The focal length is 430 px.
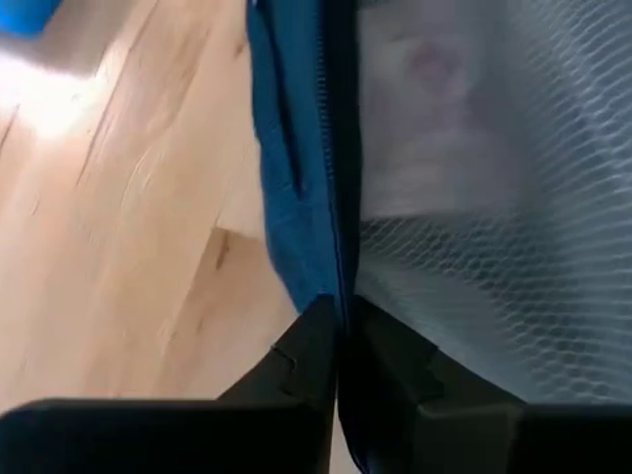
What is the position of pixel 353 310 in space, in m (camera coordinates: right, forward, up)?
(0.008, 0.093, -0.016)

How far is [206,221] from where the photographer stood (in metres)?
0.20

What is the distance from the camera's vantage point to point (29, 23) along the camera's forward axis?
25.7 cm

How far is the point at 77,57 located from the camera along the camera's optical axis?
0.825ft

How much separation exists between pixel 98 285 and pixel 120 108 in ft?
0.33

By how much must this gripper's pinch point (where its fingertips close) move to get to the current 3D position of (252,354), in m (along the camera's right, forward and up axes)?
(-0.034, 0.074, -0.031)

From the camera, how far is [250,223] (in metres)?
0.20

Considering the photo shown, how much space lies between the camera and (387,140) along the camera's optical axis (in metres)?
0.17

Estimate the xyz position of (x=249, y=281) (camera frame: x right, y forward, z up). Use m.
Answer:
(-0.030, 0.192, -0.020)

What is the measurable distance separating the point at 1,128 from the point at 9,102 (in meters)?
0.02

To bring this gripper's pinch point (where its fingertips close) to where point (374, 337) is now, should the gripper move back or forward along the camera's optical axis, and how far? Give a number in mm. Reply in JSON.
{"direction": "back", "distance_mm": 31}

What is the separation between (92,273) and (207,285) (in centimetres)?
6.5

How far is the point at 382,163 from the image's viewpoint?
17.3 centimetres

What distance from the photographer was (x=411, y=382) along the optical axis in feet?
0.21

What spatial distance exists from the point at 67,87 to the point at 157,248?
0.408ft

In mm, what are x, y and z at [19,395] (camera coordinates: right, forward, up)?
(-148, 204, -79)

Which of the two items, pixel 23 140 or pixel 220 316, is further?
pixel 23 140

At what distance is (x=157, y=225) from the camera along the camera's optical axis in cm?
21.0

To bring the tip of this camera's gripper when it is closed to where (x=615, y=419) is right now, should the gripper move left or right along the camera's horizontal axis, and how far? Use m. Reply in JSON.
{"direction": "right", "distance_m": 0.019}

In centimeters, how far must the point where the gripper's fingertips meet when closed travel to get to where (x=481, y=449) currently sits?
6.9

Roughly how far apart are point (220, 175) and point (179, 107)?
0.05 m

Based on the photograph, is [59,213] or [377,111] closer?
[377,111]

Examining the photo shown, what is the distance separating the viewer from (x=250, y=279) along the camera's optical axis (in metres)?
0.19

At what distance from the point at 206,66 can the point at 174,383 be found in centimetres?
16.3
